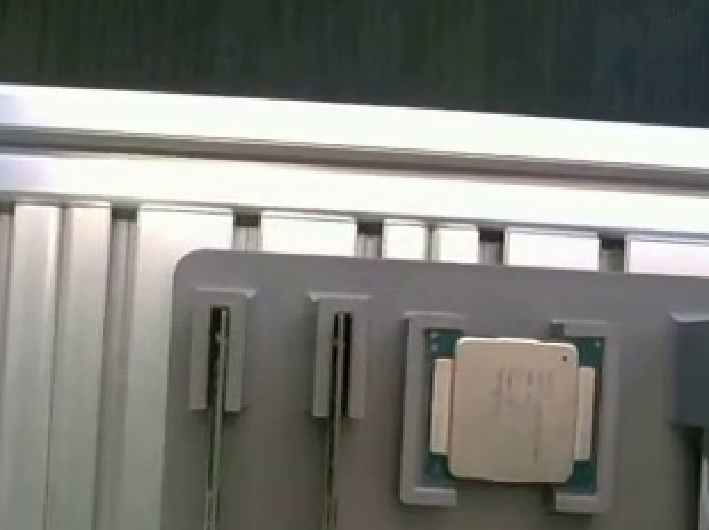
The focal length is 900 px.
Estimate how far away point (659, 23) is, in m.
1.160
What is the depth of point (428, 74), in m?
1.145
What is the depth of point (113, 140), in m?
0.296
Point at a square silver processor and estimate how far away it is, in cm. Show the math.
Location: (515, 387)
Edges: (508, 483), (518, 339)
Size in the image = √((518 - 508)² + (483 - 339)²) = 144 px
Actual size ≈ 4.3 cm
Distance from the camera = focal length · actual size / size in the image = 900 · 4.3 / 144 = 26.9 cm
